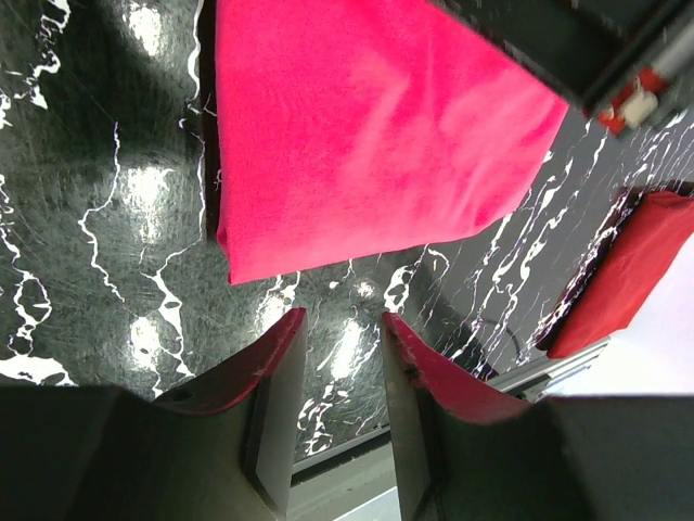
Prompt: Report the depth value at point [191, 317]. Answer in centimetres. Tell me briefly.
Response: About 22.0cm from the camera.

Prompt: Distance of point [318, 224] from the lens? Answer in centimetres. Tell me briefly.
Response: Roughly 21.1cm from the viewpoint.

Prompt: please estimate depth for point [553, 274]
Answer in centimetres. Tell me briefly.
Response: I'd say 45.6cm.

Prompt: How far away does point [651, 386] sit from the point where this was shot? Answer in centimetres. Tell me briefly.
Response: It's about 75.1cm away.

Prompt: how far point [553, 274] from point [616, 73]
Answer in centimetres. Tell me briefly.
Response: The distance is about 35.6cm.

Prompt: Give me the direct distance from point [651, 386] to point [318, 224]. Answer in centimetres. Tell me briefly.
Response: 81.3cm

